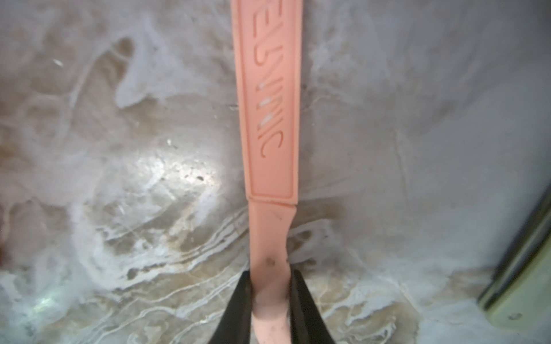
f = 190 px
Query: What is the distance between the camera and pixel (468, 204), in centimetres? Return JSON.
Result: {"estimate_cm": 8.1}
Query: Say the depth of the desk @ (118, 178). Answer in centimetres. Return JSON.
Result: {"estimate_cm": 7.8}
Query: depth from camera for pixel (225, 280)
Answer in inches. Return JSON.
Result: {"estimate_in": 4.0}
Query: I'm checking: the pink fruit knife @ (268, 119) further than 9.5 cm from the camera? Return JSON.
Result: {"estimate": false}
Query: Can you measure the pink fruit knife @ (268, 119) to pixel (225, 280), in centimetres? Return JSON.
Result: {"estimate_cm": 8.1}
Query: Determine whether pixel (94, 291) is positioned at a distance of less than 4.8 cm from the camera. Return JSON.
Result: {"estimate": false}
